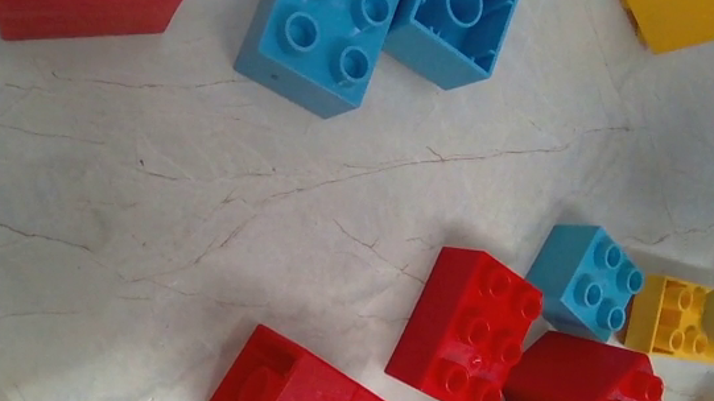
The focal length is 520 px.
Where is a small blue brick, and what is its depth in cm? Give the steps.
Location: (585, 276)
Edge pixels: (560, 329), (608, 235)
Size in pixels = sqrt((608 - 560)^2 + (329 - 235)^2) = 106 px
True size ≈ 3.9 cm
Depth = focal length * true size / size in pixels = 520 * 3.9 / 106 = 19.1 cm
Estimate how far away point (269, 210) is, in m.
0.150
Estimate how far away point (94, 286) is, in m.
0.133
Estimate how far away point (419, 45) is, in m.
0.146
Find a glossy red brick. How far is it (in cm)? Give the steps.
Location: (459, 347)
Edge pixels: (437, 398), (501, 262)
Size in pixels = sqrt((501 - 437)^2 + (398 - 262)^2) = 150 px
True size ≈ 4.7 cm
Depth = focal length * true size / size in pixels = 520 * 4.7 / 150 = 16.3 cm
